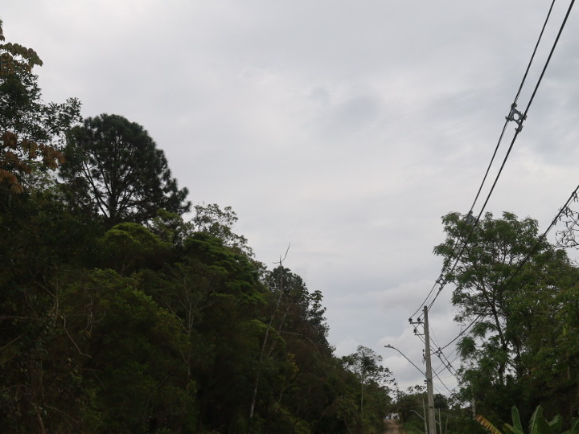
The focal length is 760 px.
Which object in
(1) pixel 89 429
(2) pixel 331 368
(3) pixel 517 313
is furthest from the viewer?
(2) pixel 331 368

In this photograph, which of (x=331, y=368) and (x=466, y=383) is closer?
(x=466, y=383)

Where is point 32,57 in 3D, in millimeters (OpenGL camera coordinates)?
(-5262, 3231, -16471)

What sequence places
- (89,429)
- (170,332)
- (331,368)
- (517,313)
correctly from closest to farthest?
1. (89,429)
2. (170,332)
3. (517,313)
4. (331,368)

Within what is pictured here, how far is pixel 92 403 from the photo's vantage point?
71.1ft

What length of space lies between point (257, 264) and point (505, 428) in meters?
23.0

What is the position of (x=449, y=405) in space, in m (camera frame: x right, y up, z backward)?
(8.68, -10.21, -39.78)

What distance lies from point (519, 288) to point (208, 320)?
15.5 metres

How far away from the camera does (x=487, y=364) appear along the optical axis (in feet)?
124

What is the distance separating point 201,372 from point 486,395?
14.5m

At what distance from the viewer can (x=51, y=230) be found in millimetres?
17250

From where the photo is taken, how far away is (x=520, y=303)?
29337 mm

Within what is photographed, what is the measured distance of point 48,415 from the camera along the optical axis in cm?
1730

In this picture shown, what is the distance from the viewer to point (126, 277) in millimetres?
30335

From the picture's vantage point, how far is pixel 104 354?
24.0m

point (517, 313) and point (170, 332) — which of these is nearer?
point (170, 332)

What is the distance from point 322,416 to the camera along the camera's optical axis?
59034 mm

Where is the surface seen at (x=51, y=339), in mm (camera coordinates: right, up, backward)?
(-5377, -2817, -17405)

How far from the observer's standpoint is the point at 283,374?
1826 inches

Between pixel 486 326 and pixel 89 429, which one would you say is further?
pixel 486 326

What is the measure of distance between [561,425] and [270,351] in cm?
1796

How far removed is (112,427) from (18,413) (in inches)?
364

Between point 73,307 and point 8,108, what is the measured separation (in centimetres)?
589
